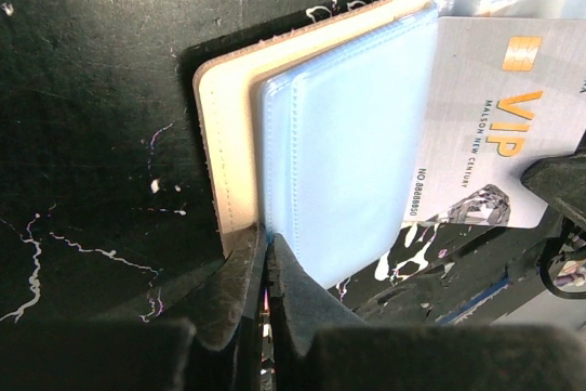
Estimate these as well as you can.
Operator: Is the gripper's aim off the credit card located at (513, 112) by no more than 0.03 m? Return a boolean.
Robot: False
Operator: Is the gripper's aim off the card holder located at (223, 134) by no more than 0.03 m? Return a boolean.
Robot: False
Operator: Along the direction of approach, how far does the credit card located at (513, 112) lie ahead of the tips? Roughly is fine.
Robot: 3 cm.
